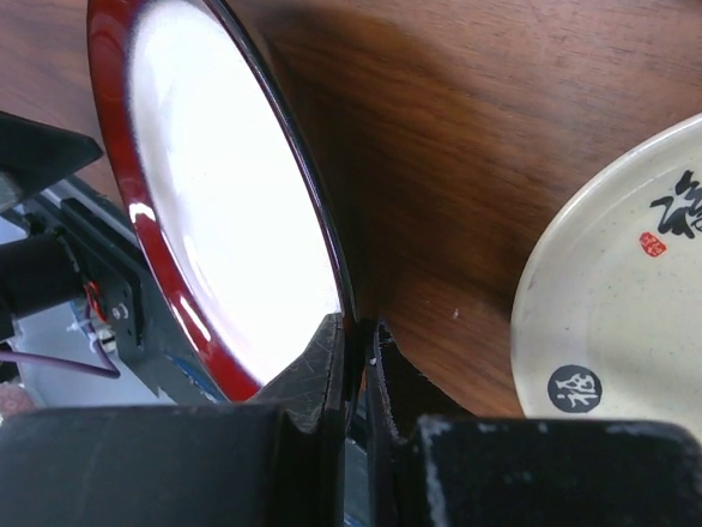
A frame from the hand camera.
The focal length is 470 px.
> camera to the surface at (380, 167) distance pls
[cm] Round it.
Close to 19 cm.
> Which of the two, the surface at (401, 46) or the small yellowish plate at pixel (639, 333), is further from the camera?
It would be the surface at (401, 46).
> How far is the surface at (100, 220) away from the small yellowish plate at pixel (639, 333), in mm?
approx 388 mm
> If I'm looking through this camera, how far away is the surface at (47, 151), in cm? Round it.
It's 27 cm away.
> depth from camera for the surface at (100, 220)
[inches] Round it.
Roughly 15 in from the viewpoint.
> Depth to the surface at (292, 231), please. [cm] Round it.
I'd say 18 cm.
